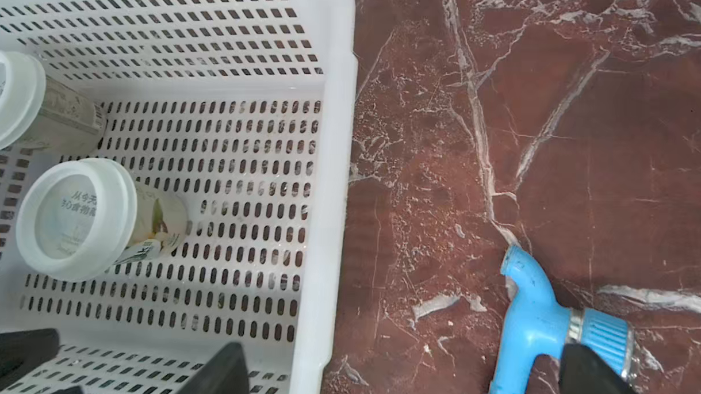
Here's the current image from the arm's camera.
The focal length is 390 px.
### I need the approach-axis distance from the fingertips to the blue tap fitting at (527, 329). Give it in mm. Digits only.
99

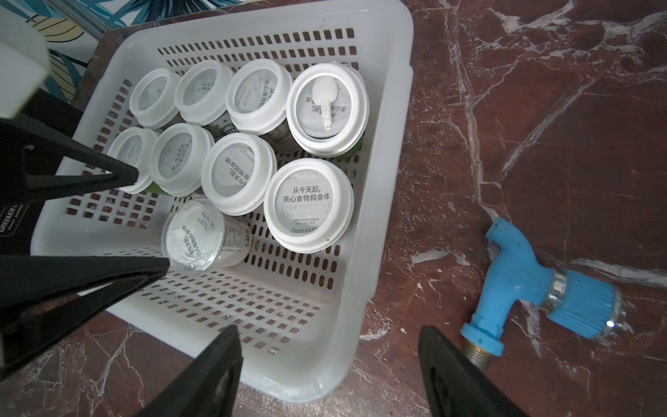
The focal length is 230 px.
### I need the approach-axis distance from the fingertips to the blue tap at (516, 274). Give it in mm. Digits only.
75

